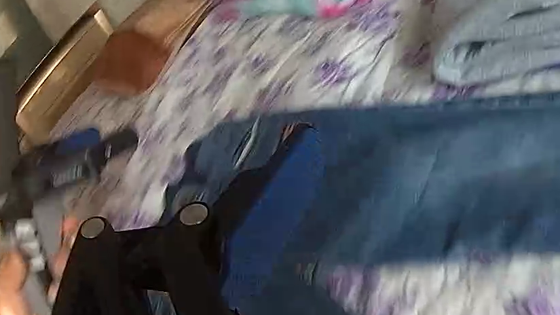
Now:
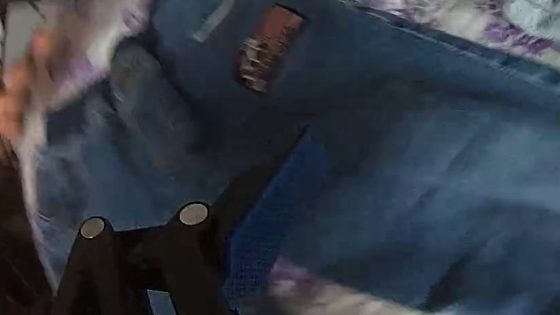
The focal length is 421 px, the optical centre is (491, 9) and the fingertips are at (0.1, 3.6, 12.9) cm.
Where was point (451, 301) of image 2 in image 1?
[454, 243]
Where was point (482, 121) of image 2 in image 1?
[443, 136]
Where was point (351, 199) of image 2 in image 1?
[377, 211]
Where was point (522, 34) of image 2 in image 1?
[456, 88]
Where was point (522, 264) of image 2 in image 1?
[492, 207]
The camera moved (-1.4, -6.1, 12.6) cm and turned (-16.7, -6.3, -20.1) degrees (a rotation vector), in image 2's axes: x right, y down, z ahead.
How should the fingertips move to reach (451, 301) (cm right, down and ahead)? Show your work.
Match in image 1: (454, 243)
Lens distortion: too large to triangulate
Depth ≈ 15.0 cm
Right of the camera ≈ -1.8 cm
Down from the camera ≈ 12.7 cm
From the fingertips = (right, down, depth) − fingertips = (-1.8, 12.7, 15.0) − (0.1, 3.6, 12.9) = (-1.9, 9.1, 2.1) cm
Between the fingers? no
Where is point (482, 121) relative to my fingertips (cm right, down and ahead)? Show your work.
Match in image 1: (443, 136)
Lens distortion: small
Without the rotation = (443, 136) rotated by (16.7, 6.3, 20.1) degrees = (472, -4)
Shift in y = -4 − 121 = -125 px
Pixels from centre = -4 − 9 = -13 px
Depth = (focal length × move down − pixels from centre × move ahead) / shift = (421 × (-6.1) − (-13) × 12.6) / (-125) = (-2568.1 − (-163.8)) / (-125) = -2404.3 / (-125) = 19.2 cm
Right of the camera ≈ -0.4 cm
Down from the camera ≈ 5.3 cm
From the fingertips = (right, down, depth) − fingertips = (-0.4, 5.3, 19.2) − (0.1, 3.6, 12.9) = (-0.5, 1.7, 6.3) cm
Between the fingers? no
